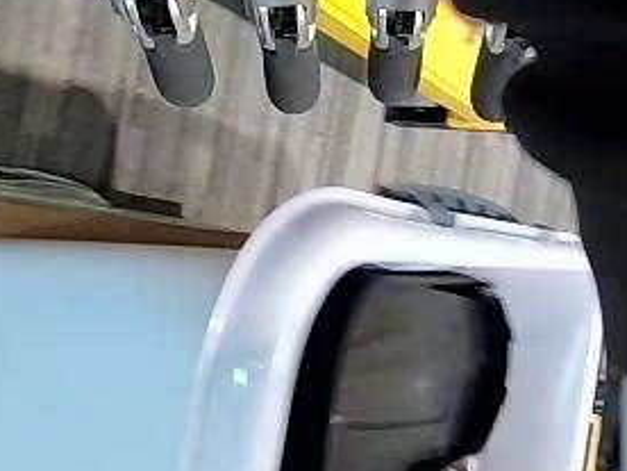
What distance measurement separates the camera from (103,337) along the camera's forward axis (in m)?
0.31

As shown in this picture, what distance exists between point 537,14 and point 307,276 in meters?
0.16

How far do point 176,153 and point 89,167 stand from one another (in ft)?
0.36

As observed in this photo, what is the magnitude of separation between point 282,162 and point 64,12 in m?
0.34

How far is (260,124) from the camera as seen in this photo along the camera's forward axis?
87.4cm

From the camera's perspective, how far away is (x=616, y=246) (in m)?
0.07

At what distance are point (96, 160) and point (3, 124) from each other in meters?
0.10

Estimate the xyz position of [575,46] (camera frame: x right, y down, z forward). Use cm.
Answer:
(2.3, -1.6, 6.1)

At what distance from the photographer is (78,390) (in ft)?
1.03

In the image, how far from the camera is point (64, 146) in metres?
0.66

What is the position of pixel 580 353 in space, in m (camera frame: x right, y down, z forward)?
(0.199, 0.088, 0.526)

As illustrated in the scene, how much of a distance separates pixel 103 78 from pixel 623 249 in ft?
2.25

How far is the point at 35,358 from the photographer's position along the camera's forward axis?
337 millimetres

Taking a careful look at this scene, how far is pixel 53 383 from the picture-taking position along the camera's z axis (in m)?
0.33

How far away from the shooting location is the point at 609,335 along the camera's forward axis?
0.08 metres

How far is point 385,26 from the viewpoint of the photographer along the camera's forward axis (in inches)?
6.53

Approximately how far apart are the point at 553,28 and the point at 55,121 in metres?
0.65

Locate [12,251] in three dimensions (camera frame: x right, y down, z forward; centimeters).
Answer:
(-15.7, 0.8, 37.5)
